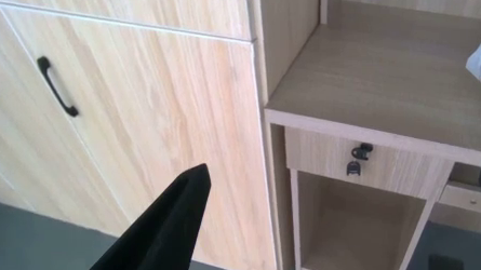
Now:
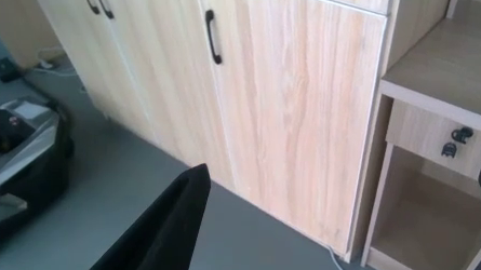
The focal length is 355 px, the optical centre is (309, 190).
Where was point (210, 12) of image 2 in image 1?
[43, 59]
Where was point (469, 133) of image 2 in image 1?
[369, 148]
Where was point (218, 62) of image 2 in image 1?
[74, 114]
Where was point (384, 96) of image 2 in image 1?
[273, 125]
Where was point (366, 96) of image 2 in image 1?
[254, 128]
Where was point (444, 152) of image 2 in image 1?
[349, 171]
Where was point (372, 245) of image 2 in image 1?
[303, 266]
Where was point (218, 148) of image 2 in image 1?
[109, 205]
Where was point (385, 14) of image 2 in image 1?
[250, 40]
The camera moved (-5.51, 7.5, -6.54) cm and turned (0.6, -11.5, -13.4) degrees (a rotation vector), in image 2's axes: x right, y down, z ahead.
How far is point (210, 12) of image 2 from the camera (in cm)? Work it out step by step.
Match in image 1: (43, 59)
Lens distortion: small
Corrected for the turn = (43, 59) rotated by (-0.6, 11.5, 13.4) degrees = (172, 33)
Disparity in x = 172 - 210 = -38 px
Pixels from centre = 172 - 309 = -137 px
Depth = (focal length · move right - pixels from centre · move ahead) / disparity = (355 · (-5.51) - (-137) · (-6.54)) / (-38) = (-1956.05 - 895.98) / (-38) = -2852.03 / (-38) = 75.1 cm
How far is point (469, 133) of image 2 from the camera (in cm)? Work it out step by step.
Match in image 1: (369, 148)
Lens distortion: small
Corrected for the turn = (369, 148) rotated by (-0.6, 11.5, 13.4) degrees = (454, 174)
Disparity in y = 174 - 133 = 41 px
Pixels from centre = 174 - 190 = -16 px
Depth = (focal length · move down - pixels from centre · move ahead) / disparity = (355 · 7.5 - (-16) · (-6.54)) / 41 = (2662.5 - 104.64) / 41 = 2557.86 / 41 = 62.4 cm
